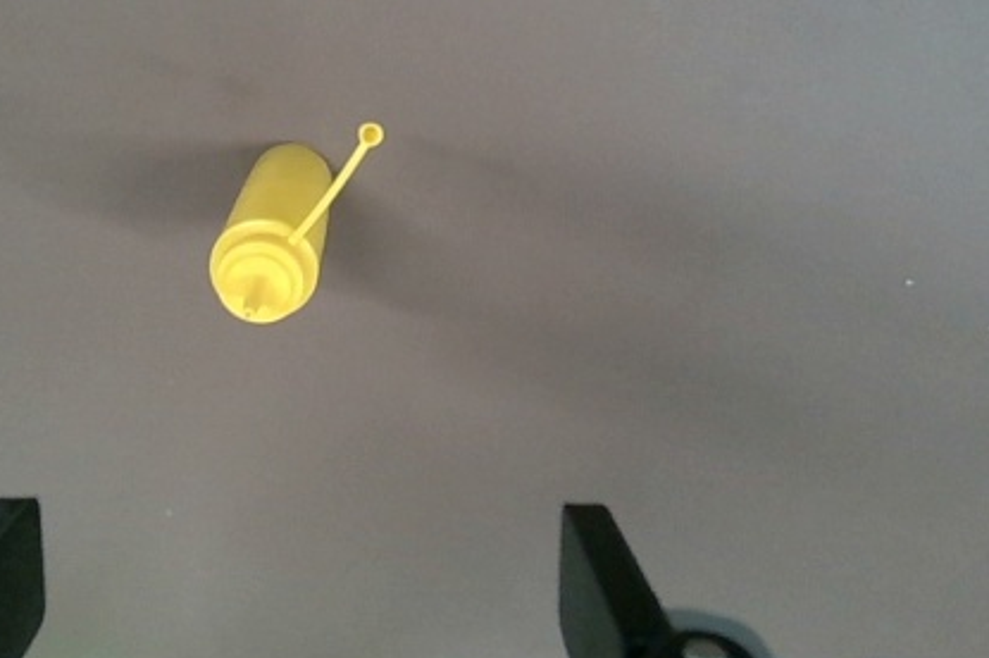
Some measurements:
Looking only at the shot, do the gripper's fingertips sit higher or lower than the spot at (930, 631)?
higher
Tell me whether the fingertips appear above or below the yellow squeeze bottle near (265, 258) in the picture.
below
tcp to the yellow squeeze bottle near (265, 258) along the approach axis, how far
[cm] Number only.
23.0
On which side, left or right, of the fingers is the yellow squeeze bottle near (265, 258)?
left
